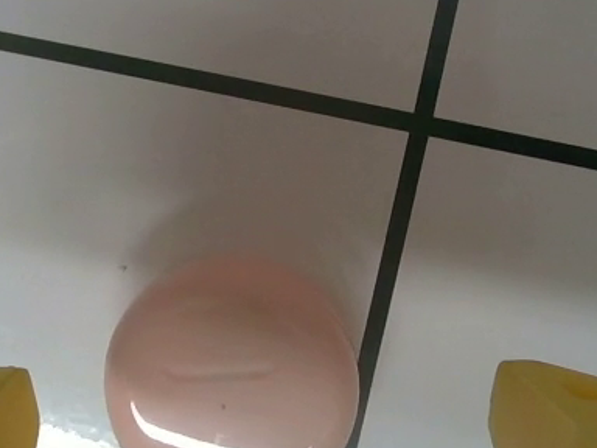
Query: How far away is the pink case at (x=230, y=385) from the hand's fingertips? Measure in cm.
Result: 2.0
